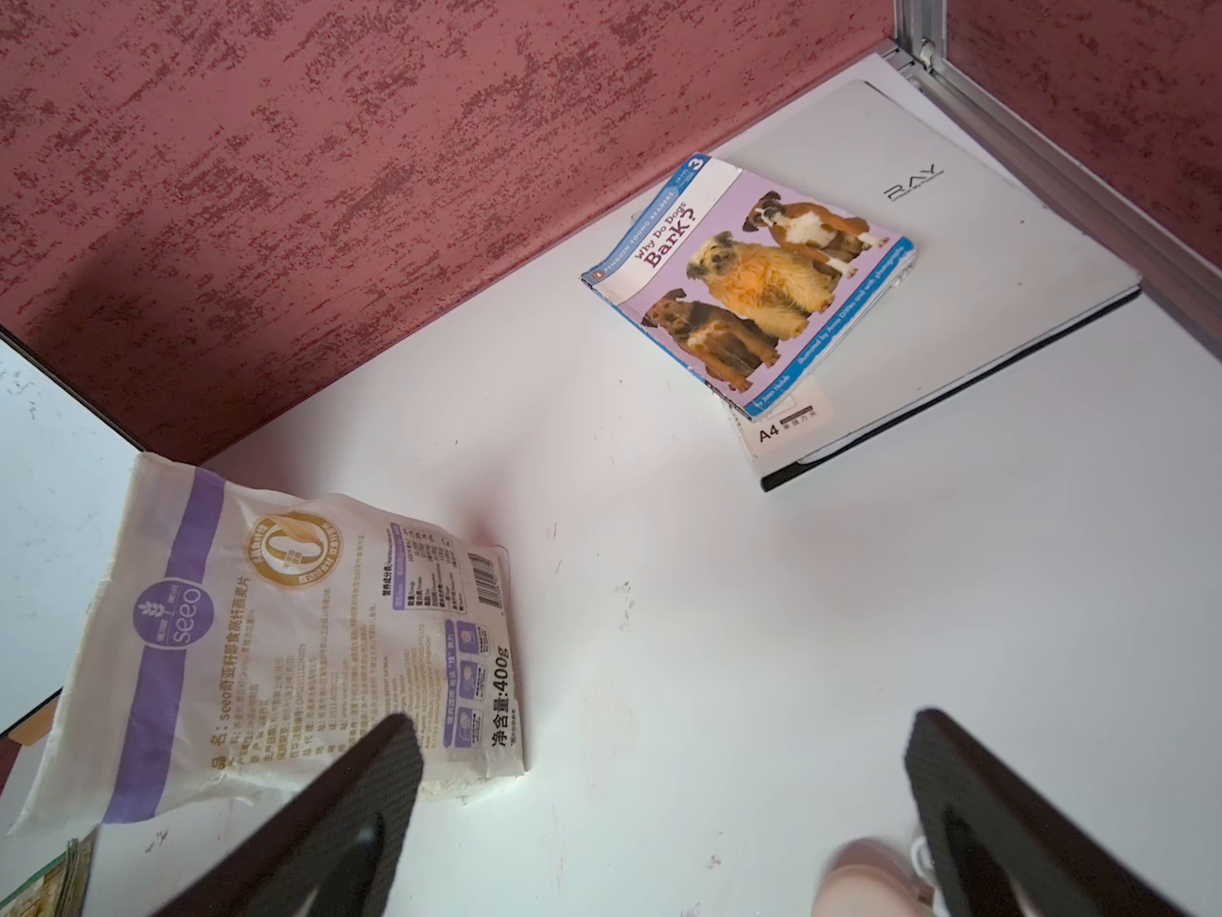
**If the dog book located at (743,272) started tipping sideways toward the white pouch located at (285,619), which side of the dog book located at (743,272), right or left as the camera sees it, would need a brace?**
Left.

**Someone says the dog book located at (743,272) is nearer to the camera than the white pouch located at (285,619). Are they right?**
No.

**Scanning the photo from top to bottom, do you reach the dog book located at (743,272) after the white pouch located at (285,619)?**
No.

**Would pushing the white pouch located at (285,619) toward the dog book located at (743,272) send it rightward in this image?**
Yes.

